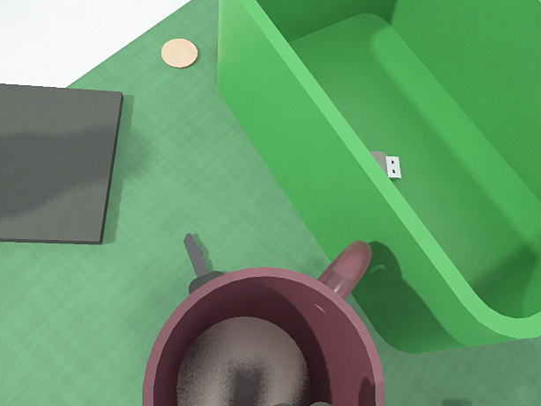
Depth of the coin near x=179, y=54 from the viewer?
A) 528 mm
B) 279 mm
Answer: B) 279 mm
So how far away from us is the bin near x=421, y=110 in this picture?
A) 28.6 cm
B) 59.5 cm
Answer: A) 28.6 cm
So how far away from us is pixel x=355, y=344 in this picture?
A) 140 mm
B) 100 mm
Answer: A) 140 mm
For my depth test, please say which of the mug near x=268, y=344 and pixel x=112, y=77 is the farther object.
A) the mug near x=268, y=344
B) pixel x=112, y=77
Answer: B) pixel x=112, y=77
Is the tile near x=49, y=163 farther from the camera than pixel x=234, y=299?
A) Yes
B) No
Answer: A) Yes
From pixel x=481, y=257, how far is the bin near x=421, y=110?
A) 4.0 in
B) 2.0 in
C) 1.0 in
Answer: A) 4.0 in
